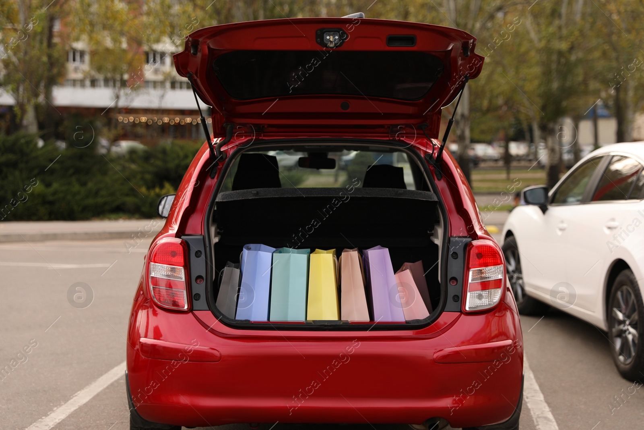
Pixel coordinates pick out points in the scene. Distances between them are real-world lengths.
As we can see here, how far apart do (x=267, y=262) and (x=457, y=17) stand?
17.1 metres

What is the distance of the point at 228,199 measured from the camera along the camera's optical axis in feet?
11.4

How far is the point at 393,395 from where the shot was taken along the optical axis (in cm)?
272

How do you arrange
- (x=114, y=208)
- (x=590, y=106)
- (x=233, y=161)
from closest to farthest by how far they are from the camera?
(x=233, y=161)
(x=114, y=208)
(x=590, y=106)

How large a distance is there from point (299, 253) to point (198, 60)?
3.48 feet

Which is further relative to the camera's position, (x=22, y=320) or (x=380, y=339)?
(x=22, y=320)

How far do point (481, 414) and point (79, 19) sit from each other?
2330 cm

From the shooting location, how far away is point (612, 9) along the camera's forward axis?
2580cm

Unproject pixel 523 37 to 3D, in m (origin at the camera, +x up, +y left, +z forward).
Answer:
(7.83, -8.90, 29.34)

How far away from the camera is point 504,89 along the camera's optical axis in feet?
95.5

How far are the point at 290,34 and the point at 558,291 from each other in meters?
3.55

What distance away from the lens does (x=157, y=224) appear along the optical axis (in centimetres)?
1553

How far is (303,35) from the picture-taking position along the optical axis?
9.65 feet

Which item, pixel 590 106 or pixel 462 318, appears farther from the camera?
pixel 590 106

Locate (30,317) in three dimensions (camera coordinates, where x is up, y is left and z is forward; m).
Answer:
(-0.99, 2.80, 6.39)

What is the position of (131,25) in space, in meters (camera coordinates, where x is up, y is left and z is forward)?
(6.86, 6.91, 24.09)

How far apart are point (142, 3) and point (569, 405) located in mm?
24500

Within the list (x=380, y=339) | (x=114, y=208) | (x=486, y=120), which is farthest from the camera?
(x=486, y=120)

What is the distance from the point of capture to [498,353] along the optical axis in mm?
2789

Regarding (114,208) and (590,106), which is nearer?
(114,208)

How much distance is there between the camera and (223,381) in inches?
106

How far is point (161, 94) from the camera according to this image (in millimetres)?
30266

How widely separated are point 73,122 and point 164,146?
9.60ft
